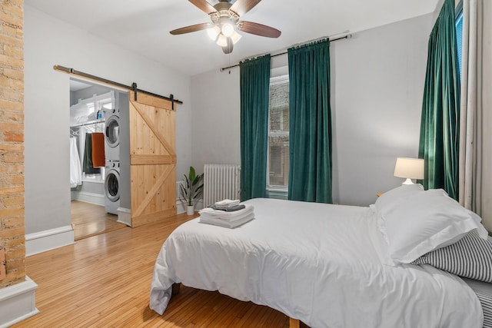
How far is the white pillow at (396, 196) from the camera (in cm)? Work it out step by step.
Edges: (373, 207), (419, 183)
True size ≈ 40.2 cm
Apparent size = √((419 - 373)² + (207 - 183)²) = 52 px
Focal length ≈ 230 px
Distance from the camera = focal length × true size / apparent size = 230 × 40.2 / 52 = 177.8 cm
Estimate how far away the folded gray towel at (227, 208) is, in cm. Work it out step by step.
Edges: (208, 207), (245, 207)
True size ≈ 28.1 cm
Apparent size = 245 - 208 = 37 px
Distance from the camera = focal length × true size / apparent size = 230 × 28.1 / 37 = 174.7 cm
